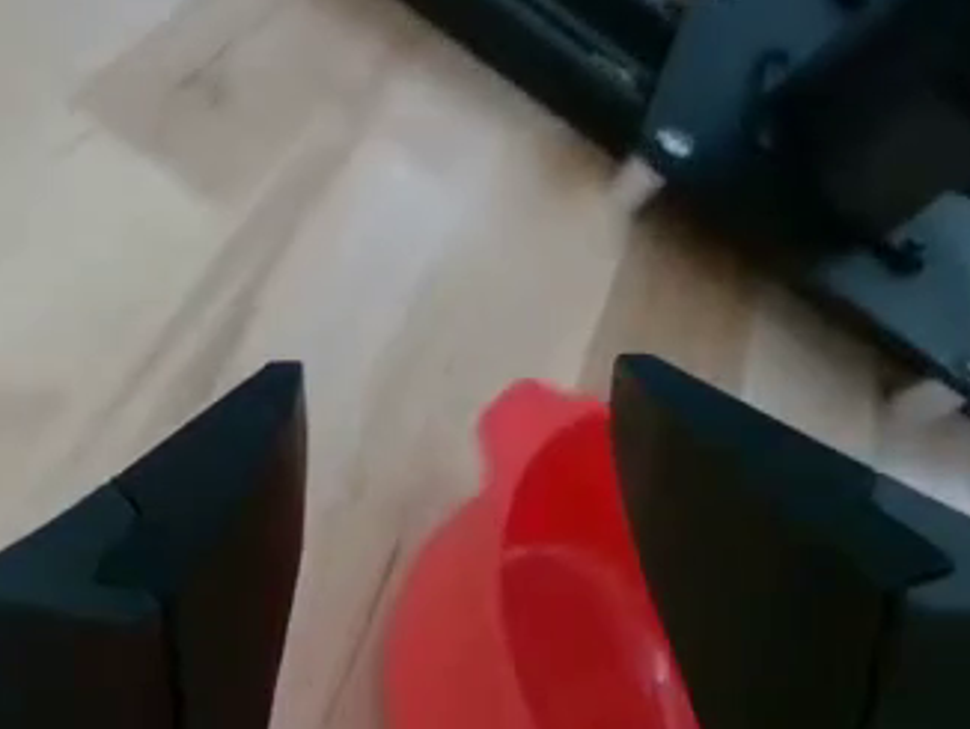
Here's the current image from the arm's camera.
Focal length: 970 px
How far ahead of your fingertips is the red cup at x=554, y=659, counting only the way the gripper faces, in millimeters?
42
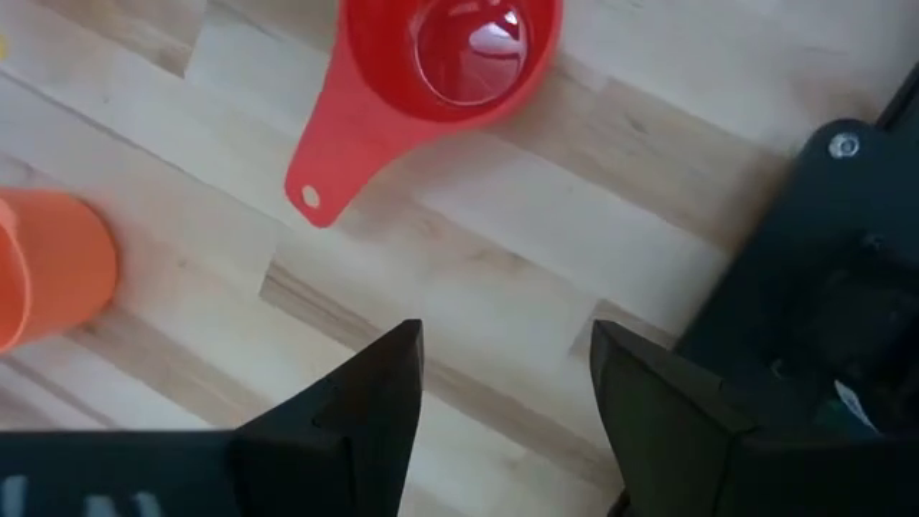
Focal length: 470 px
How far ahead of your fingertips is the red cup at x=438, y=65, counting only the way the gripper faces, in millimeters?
129
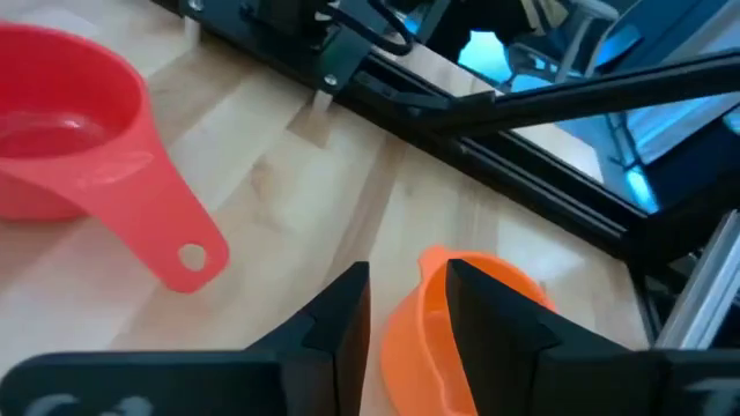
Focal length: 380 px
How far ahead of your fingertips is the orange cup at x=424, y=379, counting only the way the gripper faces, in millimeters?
18
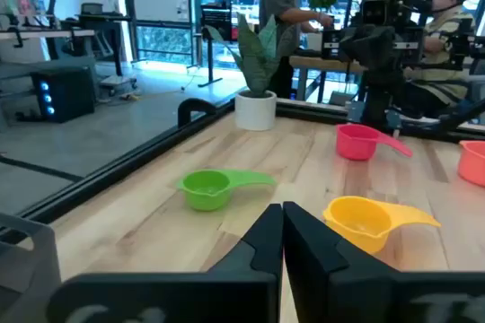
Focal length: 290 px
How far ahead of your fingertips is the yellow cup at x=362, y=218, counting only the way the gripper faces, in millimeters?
215
